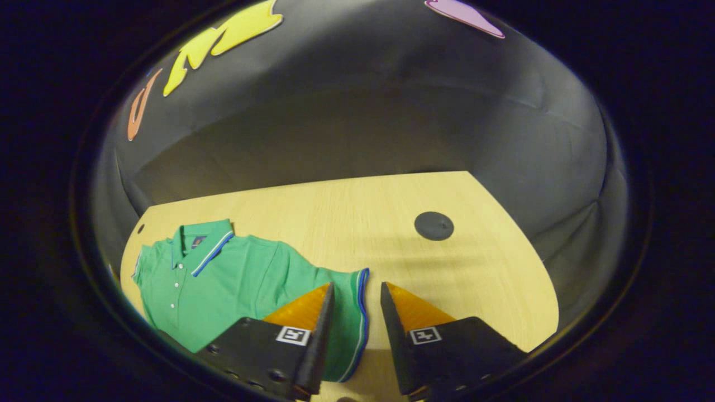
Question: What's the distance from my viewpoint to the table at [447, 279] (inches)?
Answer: Looking through the camera, the table at [447, 279] is about 6.1 inches away.

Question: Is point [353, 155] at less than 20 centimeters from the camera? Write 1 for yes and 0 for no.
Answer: 0

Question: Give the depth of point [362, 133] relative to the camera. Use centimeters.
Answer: Point [362, 133] is at a depth of 25.5 centimeters.

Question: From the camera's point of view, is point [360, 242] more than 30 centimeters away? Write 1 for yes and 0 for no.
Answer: 0

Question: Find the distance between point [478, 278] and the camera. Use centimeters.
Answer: Along the camera's viewing axis, point [478, 278] is 14.6 centimeters out.

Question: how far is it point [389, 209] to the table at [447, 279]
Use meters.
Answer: The vector from point [389, 209] to the table at [447, 279] has a length of 0.139 meters.

